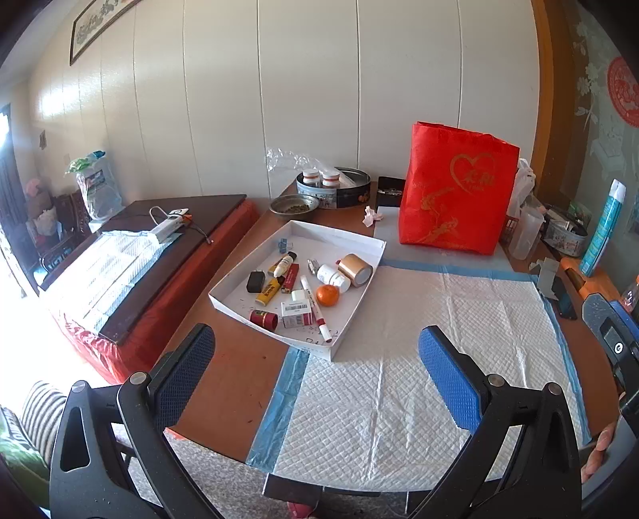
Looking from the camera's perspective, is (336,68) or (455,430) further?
(336,68)

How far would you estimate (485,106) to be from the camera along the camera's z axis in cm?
63.9

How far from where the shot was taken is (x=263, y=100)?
2.717ft

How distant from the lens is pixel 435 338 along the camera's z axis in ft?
0.307

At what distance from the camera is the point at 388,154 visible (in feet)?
2.865

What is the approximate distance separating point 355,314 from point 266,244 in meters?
0.262

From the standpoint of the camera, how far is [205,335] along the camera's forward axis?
3.87 inches

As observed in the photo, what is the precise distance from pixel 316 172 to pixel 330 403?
0.670 metres

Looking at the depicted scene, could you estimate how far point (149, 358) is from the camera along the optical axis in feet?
1.631

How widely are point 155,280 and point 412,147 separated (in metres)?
0.758

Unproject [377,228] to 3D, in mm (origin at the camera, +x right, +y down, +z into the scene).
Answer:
(167, -92, 667)

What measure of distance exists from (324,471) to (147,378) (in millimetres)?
273

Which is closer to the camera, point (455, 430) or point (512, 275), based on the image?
point (455, 430)

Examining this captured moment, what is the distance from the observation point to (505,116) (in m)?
0.632

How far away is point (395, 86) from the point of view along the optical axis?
0.702 m

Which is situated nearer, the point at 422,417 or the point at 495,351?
the point at 422,417

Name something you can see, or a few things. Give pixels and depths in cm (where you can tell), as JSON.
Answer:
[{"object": "metal dish", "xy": [293, 205], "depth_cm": 76.9}, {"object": "round tin", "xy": [339, 192], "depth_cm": 73.2}, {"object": "red gift bag", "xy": [455, 188], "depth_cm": 46.1}, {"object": "shallow white box", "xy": [350, 310]}, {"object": "red-capped marker", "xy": [316, 308], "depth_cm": 42.7}, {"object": "yellow lighter", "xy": [268, 290], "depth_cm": 46.2}]

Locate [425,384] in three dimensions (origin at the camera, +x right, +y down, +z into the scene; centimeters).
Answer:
(16.1, 18.3, 30.9)
